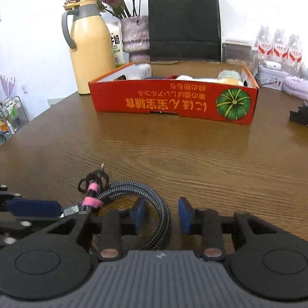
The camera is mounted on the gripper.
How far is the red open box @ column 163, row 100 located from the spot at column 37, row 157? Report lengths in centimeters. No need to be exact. ~25 cm
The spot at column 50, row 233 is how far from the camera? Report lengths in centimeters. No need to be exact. ~6 cm
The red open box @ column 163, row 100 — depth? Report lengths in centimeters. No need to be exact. ~30 cm
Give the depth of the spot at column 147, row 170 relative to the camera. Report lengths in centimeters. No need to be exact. ~21 cm
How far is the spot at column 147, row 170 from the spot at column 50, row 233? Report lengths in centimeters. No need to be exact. ~16 cm
